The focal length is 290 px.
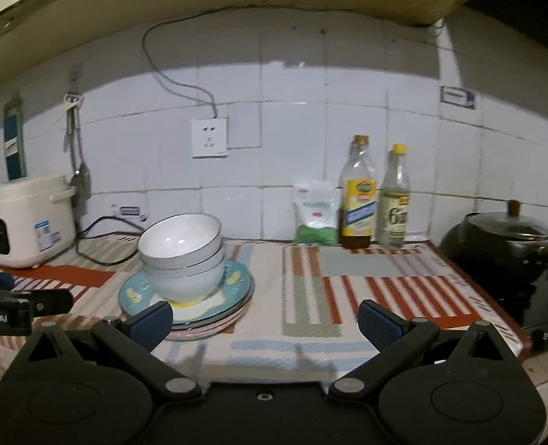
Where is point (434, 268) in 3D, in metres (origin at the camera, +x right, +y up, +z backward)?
(0.348, -0.095, -0.542)

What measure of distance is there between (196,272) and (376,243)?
19.30 inches

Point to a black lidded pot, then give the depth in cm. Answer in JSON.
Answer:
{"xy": [499, 241], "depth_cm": 45.2}

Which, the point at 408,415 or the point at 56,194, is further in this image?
the point at 56,194

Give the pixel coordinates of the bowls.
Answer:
(182, 255)

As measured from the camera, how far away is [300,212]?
66.8cm

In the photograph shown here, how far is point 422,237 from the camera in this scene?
0.700 meters

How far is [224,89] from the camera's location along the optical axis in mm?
611

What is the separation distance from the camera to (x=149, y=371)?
2.29 inches

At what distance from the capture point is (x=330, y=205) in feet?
2.148

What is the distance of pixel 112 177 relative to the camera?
0.679 m

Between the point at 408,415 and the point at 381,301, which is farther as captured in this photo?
the point at 381,301

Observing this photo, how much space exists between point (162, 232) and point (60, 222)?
40.9 centimetres

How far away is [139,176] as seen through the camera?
0.678 metres

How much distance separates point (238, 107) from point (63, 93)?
54.0cm

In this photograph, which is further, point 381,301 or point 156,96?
point 156,96

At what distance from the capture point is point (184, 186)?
2.246 feet

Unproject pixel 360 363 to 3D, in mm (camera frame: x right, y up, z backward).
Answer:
(106, -168, -304)

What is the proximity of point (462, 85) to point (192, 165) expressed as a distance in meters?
0.741
